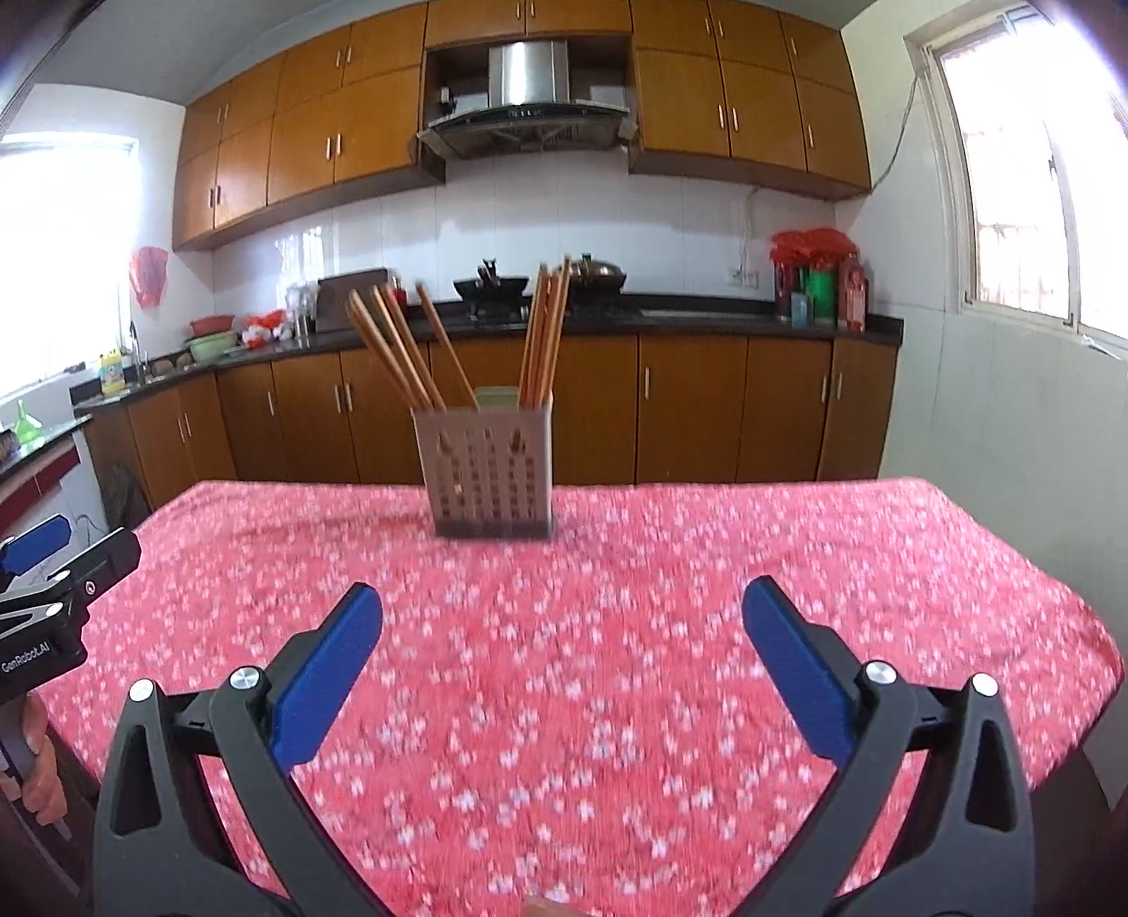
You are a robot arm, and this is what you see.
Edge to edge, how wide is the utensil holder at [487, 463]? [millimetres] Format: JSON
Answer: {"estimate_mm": 129}
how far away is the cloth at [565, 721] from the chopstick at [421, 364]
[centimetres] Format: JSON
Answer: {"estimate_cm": 32.5}
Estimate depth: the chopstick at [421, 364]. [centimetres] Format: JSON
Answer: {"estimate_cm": 38.9}
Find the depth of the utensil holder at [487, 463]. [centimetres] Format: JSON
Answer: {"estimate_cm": 41.5}
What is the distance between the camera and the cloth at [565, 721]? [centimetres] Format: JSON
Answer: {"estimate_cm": 24.0}
